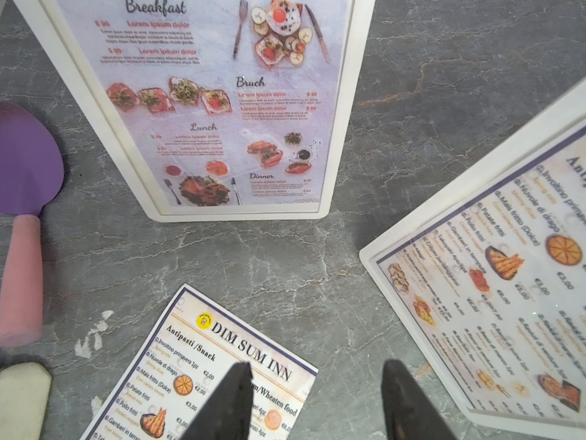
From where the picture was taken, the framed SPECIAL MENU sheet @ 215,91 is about 178 mm away.
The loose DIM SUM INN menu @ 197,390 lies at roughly 253 mm from the camera.
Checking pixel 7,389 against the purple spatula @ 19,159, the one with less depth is pixel 7,389.
